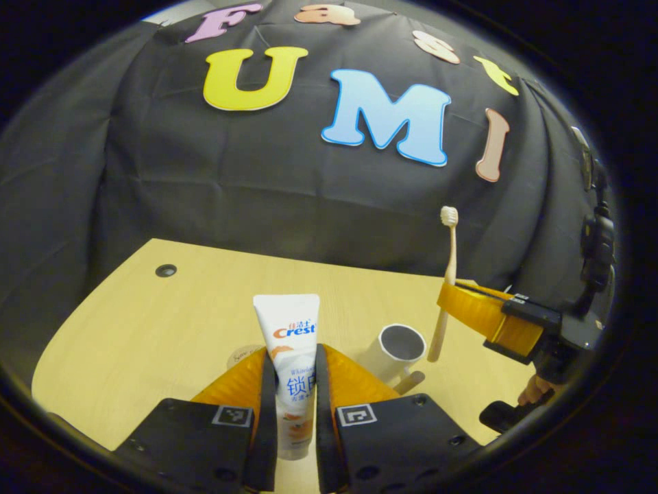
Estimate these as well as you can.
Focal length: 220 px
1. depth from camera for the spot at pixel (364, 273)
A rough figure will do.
around 68 centimetres
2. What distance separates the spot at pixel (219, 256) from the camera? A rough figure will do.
around 59 centimetres
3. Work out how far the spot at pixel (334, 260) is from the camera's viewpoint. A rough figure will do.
around 79 centimetres
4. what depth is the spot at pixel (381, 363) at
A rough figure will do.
around 27 centimetres
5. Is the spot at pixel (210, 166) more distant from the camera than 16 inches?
yes
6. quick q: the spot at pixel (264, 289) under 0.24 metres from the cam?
no
